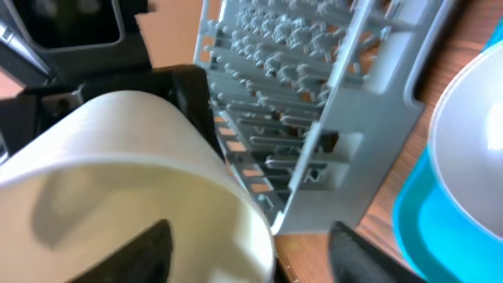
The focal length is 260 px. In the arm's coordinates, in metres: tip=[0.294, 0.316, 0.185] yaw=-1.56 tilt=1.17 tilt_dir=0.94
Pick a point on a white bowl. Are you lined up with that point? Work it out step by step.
White bowl: pixel (465, 141)
Spot straight below the gripper: (484, 209)
Offset right in the picture ≈ 0.004 m
Offset up in the picture ≈ 0.048 m
Picture right, in the arm's axes = (cos(yaw), sin(yaw)) = (cos(-1.56), sin(-1.56)) = (0.011, -1.000)
Picture up, in the arm's axes = (-sin(yaw), cos(yaw)) = (1.000, 0.011)
Move = offset right * picture right + offset up * picture up = 0.004 * (0.011, -1.000) + 0.048 * (1.000, 0.011) = (0.048, -0.003) m
Target = tip + move = (0.294, 0.316) + (0.048, -0.003) = (0.342, 0.313) m
Distance to move = sqrt(0.048^2 + (-0.003)^2) = 0.048 m
Lined up (within 0.02 m)? 0.048 >= 0.02, so no
